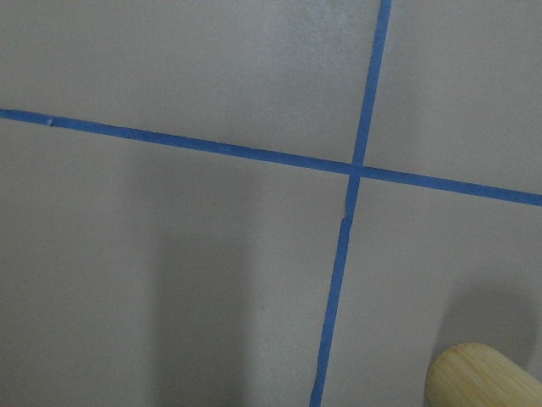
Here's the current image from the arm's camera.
[request] The point at 33,114 — depth? Tell me briefly.
[reply] Roughly 367 millimeters.
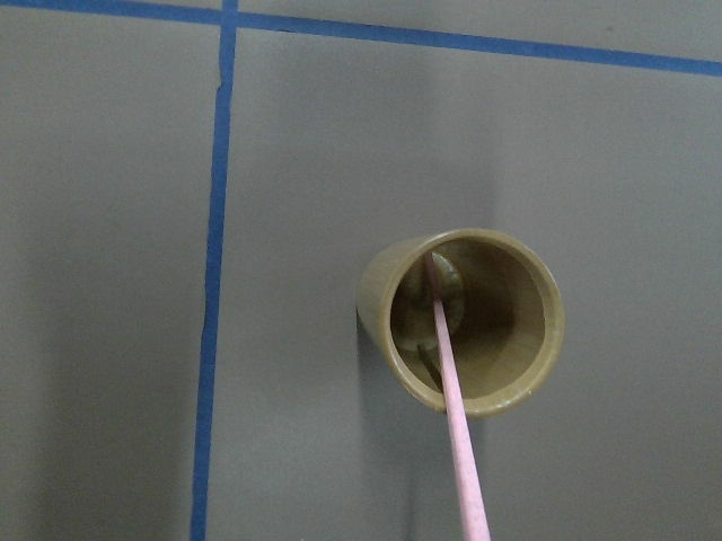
[request] The point at 239,220 — depth? Tell me briefly.
[reply] Roughly 344 millimeters.
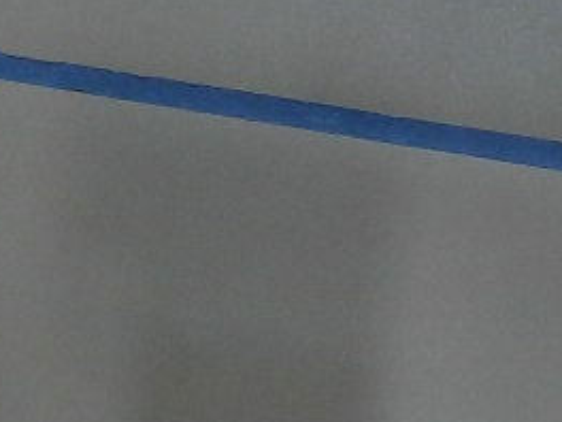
[request] The point at 109,216 — depth? Tell me briefly.
[reply] Roughly 371 millimeters.
